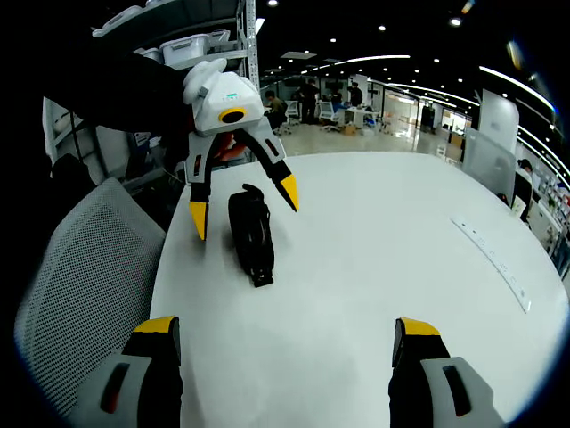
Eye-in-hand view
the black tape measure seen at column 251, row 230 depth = 0.215 m
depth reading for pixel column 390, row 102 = 3.934 m
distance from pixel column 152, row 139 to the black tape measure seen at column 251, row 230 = 1.141 m
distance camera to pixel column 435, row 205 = 0.336 m
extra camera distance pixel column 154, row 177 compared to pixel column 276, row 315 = 0.748 m
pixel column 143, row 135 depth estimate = 1.709 m
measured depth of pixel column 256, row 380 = 0.132 m
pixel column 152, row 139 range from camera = 0.849 m
